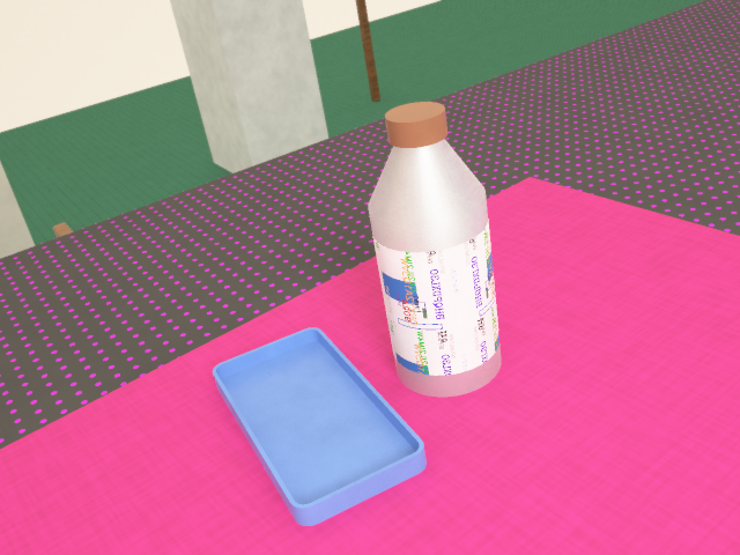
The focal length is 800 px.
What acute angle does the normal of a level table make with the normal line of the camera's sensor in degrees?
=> about 61 degrees
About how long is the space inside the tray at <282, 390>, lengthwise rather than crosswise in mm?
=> about 138 mm
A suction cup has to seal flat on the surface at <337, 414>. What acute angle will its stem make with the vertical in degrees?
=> about 0 degrees
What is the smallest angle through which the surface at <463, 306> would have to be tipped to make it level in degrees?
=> about 90 degrees
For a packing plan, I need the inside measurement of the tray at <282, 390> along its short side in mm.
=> about 67 mm
